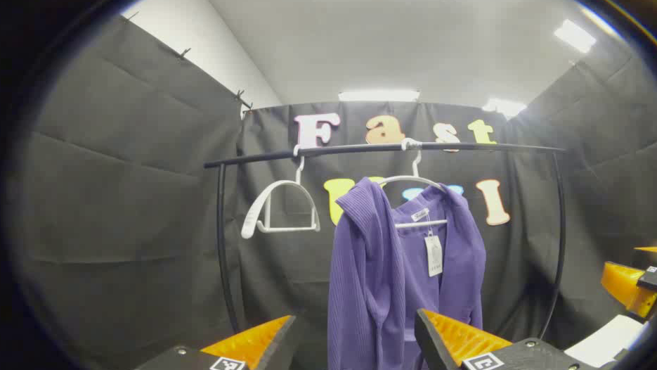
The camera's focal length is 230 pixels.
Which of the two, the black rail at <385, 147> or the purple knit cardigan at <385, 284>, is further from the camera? black rail
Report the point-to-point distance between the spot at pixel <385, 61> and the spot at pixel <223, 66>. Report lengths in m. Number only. 1.71
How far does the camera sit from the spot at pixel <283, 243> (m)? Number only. 1.02
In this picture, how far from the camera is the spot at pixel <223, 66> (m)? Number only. 1.73
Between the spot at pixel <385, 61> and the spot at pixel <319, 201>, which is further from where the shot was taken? spot at pixel <385, 61>
